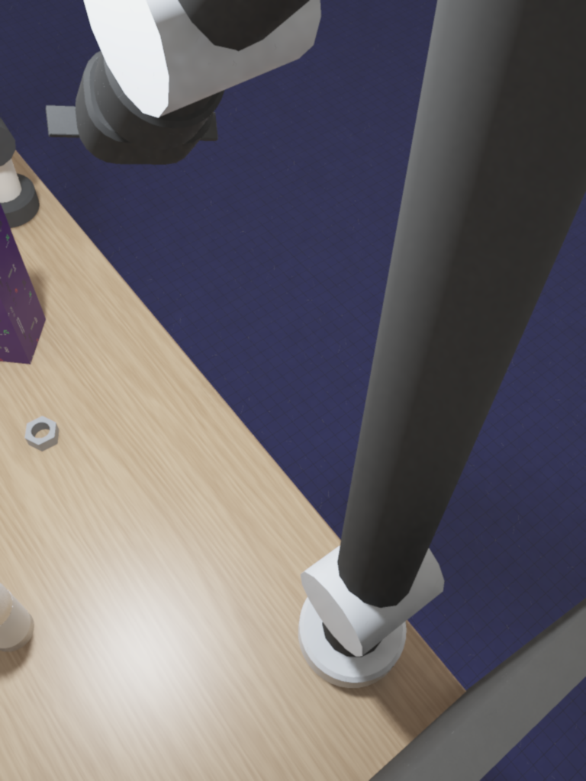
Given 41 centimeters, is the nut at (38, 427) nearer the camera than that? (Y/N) N
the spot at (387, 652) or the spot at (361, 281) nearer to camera The spot at (387, 652) sits closer.
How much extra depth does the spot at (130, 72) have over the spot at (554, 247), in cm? 10.0 centimeters, approximately.
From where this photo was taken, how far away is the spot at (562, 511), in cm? Somewhere near 182.9 centimeters.
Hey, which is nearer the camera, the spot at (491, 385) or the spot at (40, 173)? the spot at (491, 385)
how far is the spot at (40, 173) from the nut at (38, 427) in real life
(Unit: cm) It's about 179.8 centimeters.
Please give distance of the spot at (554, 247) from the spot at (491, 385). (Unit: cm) Roughly 8.1 centimeters in a straight line.
